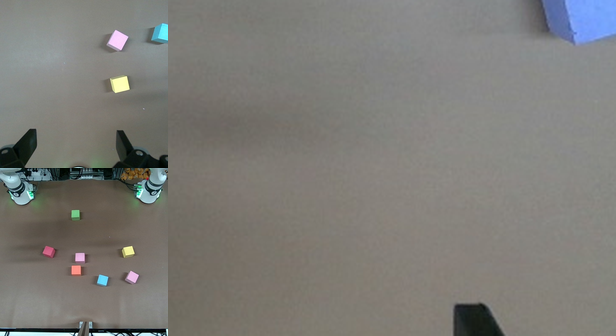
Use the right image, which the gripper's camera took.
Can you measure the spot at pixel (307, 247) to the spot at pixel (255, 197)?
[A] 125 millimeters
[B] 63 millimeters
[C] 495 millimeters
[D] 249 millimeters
[B] 63 millimeters
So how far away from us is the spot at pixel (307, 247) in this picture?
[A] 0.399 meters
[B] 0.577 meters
[B] 0.577 meters
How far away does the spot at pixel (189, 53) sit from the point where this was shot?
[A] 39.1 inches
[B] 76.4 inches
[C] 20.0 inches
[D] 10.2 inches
[C] 20.0 inches
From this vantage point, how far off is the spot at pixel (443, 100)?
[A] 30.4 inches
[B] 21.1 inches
[B] 21.1 inches
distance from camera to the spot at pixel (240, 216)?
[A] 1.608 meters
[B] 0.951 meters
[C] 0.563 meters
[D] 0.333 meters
[C] 0.563 meters
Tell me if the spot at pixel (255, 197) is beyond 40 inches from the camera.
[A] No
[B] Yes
[A] No
